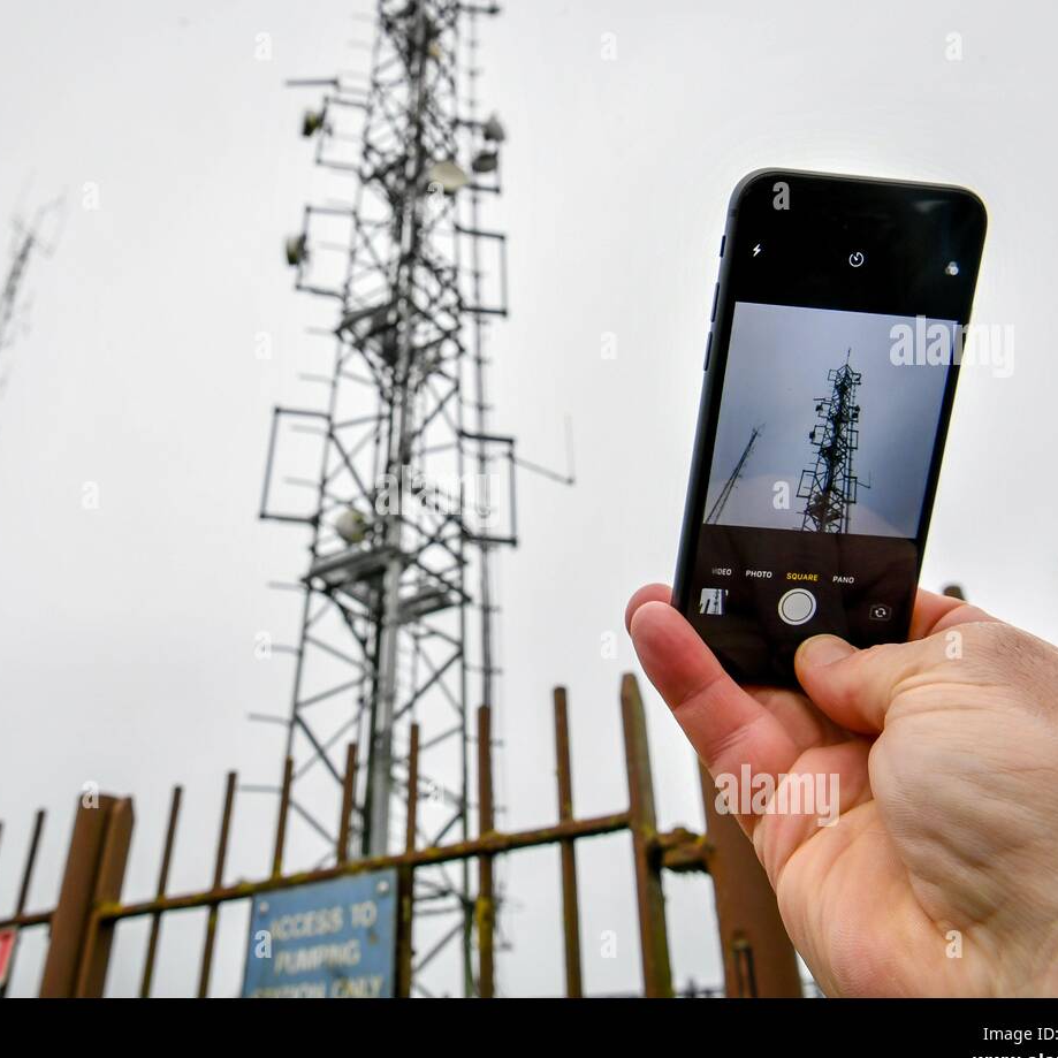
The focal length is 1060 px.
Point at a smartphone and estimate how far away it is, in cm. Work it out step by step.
Position in the image: (821, 412)
Edge pixels: (767, 682), (870, 183)
Span in pixels = √((870 − 767)² + (682 − 183)²) = 510 px
Real span ≈ 13.2 cm
Depth = focal length × real span / span in pixels = 1060 × 13.2 / 510 = 27.4 cm
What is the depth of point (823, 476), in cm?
28.1
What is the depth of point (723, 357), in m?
0.271
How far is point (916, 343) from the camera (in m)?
0.275
